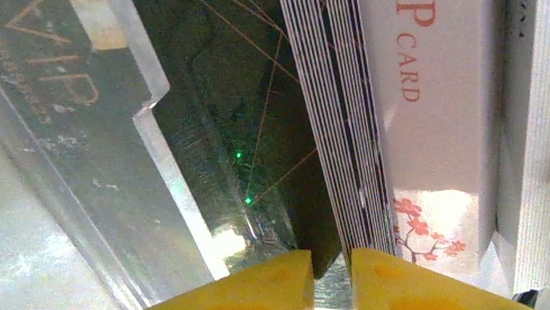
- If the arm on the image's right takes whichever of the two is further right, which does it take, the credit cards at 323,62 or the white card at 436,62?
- the white card
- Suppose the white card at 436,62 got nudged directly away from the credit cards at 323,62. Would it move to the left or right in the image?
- right
